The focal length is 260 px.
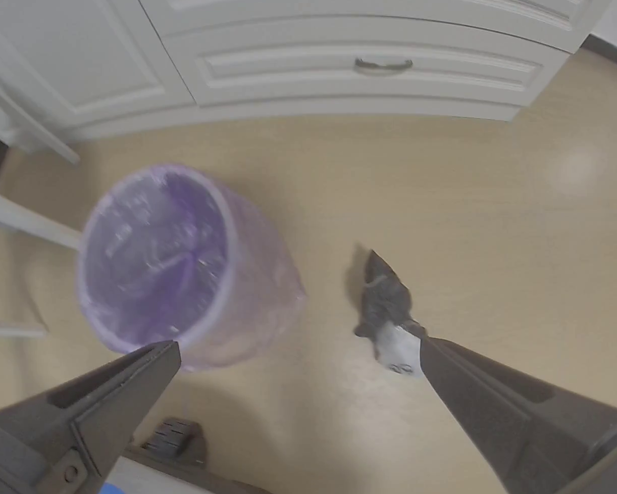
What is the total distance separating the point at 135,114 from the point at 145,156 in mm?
113

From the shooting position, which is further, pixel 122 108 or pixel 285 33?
pixel 122 108

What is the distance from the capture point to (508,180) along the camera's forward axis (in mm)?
523

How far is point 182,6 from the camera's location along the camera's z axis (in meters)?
0.274

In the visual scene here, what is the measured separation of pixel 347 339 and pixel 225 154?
47.5 cm

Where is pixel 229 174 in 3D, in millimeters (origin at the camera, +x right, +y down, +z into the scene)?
(-175, -161, 553)

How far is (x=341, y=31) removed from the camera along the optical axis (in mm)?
343

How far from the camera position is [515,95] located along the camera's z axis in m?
0.446

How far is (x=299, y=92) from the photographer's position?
0.488m

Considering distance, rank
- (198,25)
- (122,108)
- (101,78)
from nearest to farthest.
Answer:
(198,25) < (101,78) < (122,108)

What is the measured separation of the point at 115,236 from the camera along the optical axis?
0.311 meters

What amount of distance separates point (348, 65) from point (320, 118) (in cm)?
16.6

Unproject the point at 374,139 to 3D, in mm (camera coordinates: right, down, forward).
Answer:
(153, -242, 556)

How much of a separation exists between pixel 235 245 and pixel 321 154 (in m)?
0.364

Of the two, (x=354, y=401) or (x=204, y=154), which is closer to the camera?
(x=354, y=401)

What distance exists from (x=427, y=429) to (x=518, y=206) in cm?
50.9

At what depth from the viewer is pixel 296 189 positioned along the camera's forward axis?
0.539 metres

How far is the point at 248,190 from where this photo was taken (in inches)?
21.39

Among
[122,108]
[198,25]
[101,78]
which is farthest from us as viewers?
[122,108]

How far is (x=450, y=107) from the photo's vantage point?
0.526 metres

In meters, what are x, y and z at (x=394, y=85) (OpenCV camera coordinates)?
(0.181, -0.326, 0.464)

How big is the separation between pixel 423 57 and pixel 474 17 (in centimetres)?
11.9
